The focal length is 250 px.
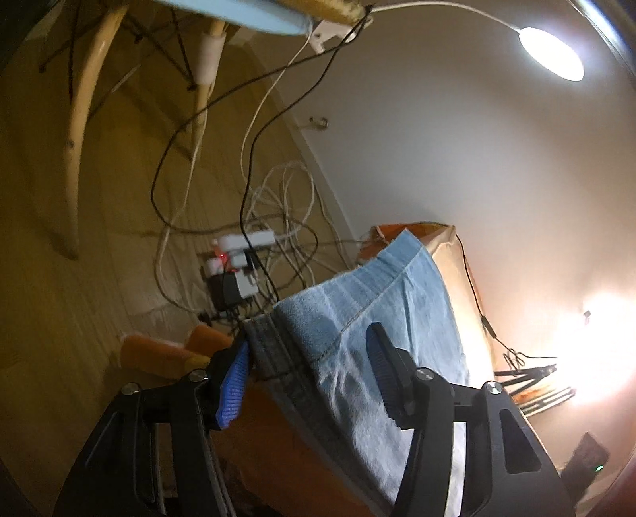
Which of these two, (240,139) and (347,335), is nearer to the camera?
(347,335)

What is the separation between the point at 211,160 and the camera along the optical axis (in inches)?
19.71

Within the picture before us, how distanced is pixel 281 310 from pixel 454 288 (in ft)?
1.136

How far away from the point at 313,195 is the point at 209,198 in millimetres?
346

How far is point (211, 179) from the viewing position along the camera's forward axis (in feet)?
1.599

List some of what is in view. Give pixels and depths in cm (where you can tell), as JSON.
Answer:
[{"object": "pants", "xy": [411, 335], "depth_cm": 16.3}, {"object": "chair", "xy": [222, 16]}]

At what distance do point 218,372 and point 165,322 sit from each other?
1.119ft

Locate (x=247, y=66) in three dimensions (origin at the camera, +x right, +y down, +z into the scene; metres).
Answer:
(-0.282, -0.817, 0.735)

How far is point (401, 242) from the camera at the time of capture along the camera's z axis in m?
0.235

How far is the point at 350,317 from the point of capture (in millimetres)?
123

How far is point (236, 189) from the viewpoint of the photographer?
531 millimetres

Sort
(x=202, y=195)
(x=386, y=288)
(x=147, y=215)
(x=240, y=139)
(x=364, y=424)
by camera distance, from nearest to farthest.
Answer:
1. (x=364, y=424)
2. (x=386, y=288)
3. (x=147, y=215)
4. (x=202, y=195)
5. (x=240, y=139)

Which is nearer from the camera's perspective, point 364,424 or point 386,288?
point 364,424

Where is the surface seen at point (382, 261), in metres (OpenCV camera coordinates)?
(0.055, -0.003, 0.196)

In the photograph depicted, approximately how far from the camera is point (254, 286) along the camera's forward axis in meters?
0.445

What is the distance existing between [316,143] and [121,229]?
64.4 cm

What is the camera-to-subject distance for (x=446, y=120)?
508 mm

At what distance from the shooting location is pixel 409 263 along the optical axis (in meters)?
0.212
